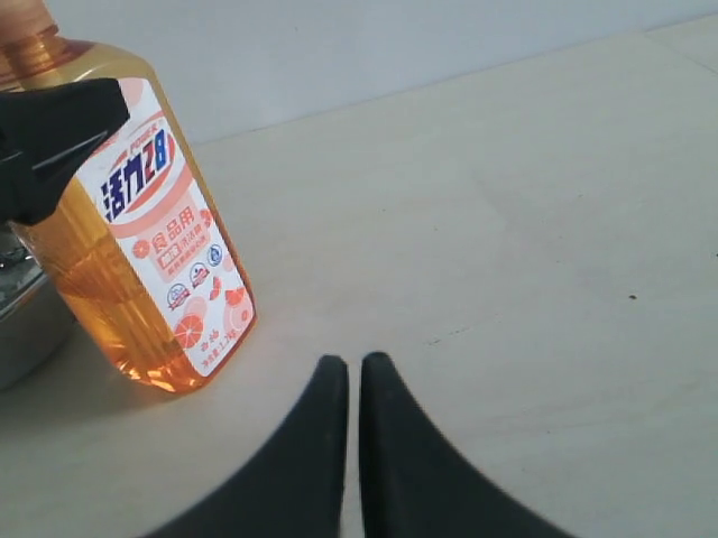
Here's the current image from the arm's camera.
The distance from the camera to the spot at x=136, y=325 is 12 inches.
The camera's distance to the spot at x=42, y=197 is greater than its distance to the spot at x=285, y=499 by 7 inches.
The distance of the spot at x=370, y=174 from the spot at x=136, y=325 is about 11 inches.
The distance of the spot at x=285, y=499 from the spot at x=504, y=68 is about 26 inches.
The Euclidean distance from the spot at x=42, y=137 to the spot at x=374, y=474 measures 9 inches.
Of the spot at x=374, y=474 and the spot at x=42, y=137, the one with the larger depth is the spot at x=42, y=137.
The image puts the spot at x=370, y=174 at a depth of 21 inches.
